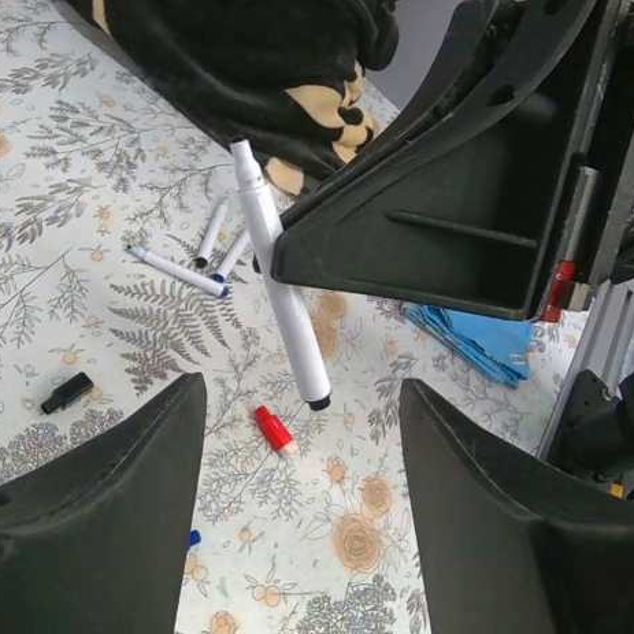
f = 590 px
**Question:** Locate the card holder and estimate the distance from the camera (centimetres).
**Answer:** card holder not visible

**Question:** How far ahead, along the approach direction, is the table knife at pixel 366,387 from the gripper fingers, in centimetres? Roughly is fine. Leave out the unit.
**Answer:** can't see any table knife

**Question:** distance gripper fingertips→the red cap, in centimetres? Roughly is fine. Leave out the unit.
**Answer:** 29

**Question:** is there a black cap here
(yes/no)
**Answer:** yes

